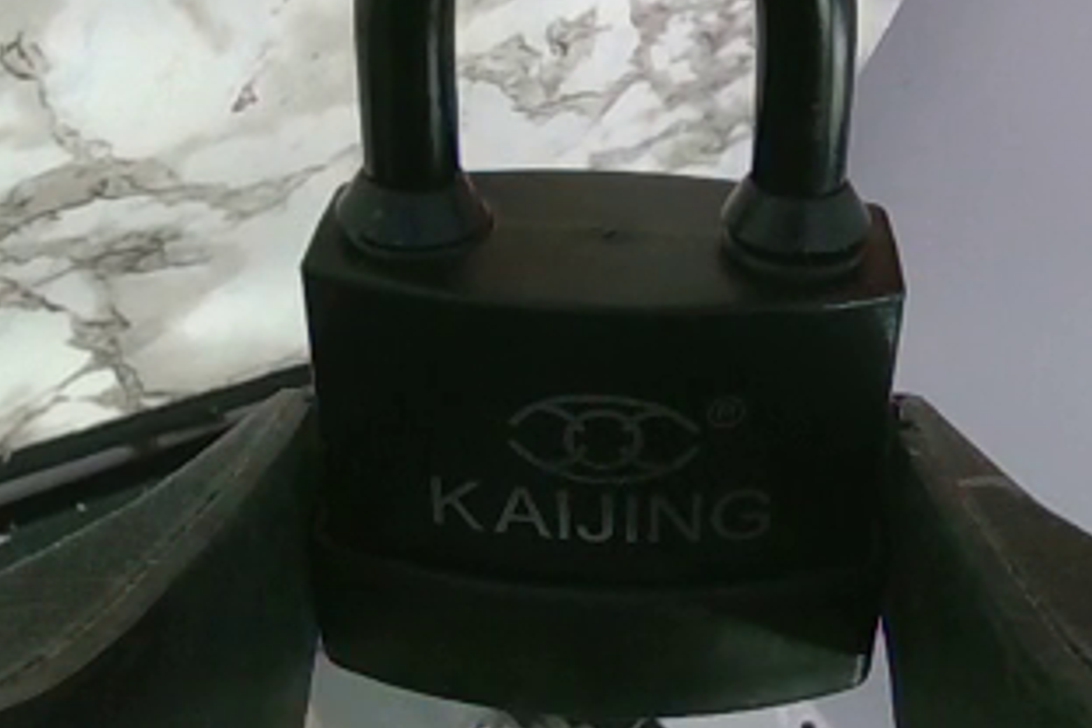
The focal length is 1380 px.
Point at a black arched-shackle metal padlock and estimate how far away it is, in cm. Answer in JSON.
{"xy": [607, 383], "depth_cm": 11.5}
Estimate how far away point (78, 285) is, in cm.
34.3
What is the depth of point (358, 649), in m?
0.129
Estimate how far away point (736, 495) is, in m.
0.120
